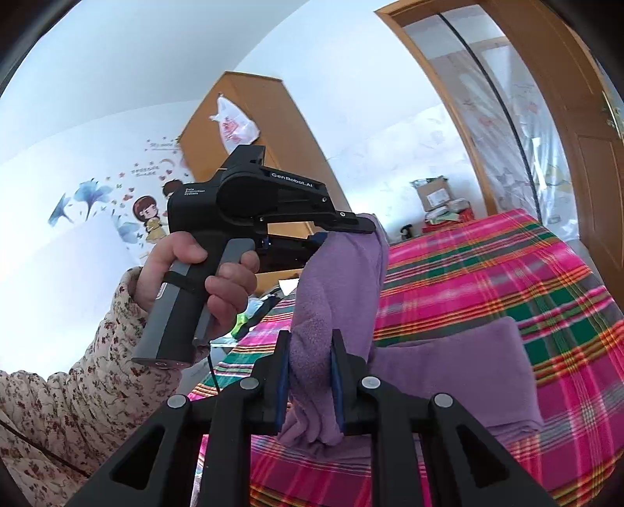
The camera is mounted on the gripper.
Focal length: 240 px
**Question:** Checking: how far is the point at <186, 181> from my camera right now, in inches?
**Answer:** 65.7 in

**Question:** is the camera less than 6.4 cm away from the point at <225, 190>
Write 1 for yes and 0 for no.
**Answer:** 0

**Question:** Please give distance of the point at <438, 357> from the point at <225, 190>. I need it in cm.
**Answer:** 26.2 cm

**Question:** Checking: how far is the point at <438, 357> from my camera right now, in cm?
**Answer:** 22.7 cm

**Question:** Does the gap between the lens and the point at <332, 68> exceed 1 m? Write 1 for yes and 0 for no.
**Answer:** 1

